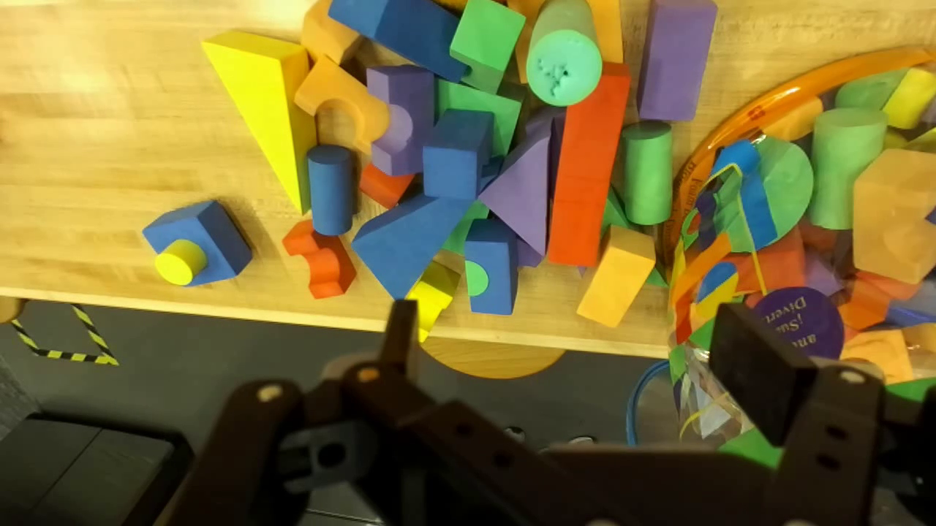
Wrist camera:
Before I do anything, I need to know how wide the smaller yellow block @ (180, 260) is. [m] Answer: 0.05
